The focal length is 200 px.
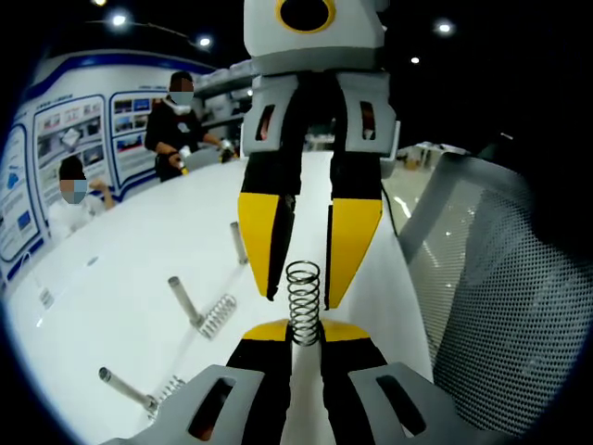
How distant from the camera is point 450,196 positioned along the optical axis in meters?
0.206

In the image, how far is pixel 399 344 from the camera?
0.134 m

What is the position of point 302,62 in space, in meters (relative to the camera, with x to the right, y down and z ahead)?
(0.001, -0.093, 0.082)

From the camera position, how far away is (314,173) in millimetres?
756

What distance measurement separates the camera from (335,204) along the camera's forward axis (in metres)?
0.075

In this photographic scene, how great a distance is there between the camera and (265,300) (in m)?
0.197

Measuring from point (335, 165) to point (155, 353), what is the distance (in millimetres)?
219

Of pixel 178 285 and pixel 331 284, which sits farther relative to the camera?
pixel 178 285

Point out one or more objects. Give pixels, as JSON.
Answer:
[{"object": "spring", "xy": [303, 288]}]

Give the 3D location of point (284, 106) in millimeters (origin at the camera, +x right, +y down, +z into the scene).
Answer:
(-8, -65, 91)

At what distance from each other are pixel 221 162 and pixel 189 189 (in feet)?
2.485

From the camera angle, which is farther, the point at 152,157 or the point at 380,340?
the point at 152,157

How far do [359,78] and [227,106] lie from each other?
116.95 inches

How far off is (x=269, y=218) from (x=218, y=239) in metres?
0.271

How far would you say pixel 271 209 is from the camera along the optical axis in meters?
0.081

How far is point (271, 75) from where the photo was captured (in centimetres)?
9.4

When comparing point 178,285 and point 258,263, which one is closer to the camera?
point 258,263

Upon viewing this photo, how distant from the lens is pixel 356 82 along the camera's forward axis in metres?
0.084
